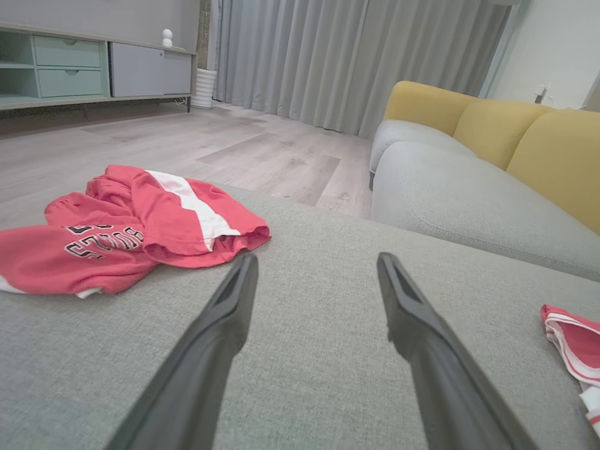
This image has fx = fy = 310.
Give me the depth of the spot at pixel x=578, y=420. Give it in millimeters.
192 millimeters
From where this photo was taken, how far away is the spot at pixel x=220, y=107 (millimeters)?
3510 millimeters
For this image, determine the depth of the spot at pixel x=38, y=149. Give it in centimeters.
146.5 centimeters
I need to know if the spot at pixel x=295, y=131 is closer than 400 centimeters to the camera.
yep
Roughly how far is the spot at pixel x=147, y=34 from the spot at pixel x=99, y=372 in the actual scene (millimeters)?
3098 millimeters
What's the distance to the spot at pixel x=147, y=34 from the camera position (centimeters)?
256.4 centimeters
